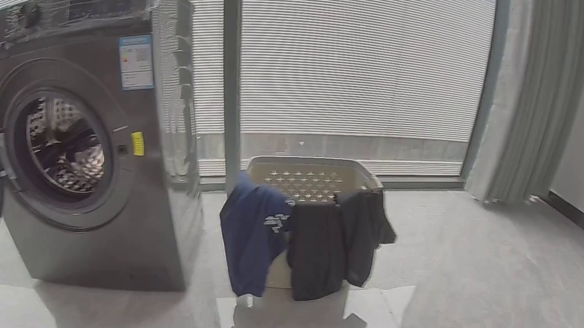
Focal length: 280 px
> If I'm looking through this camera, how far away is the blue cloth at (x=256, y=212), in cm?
66.8 centimetres
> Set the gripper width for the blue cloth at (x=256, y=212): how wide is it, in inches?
6.9 inches
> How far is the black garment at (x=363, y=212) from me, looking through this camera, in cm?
68.5 centimetres
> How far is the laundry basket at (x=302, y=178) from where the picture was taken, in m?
0.934 metres
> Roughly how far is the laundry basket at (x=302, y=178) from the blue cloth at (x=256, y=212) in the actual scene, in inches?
12.4 inches
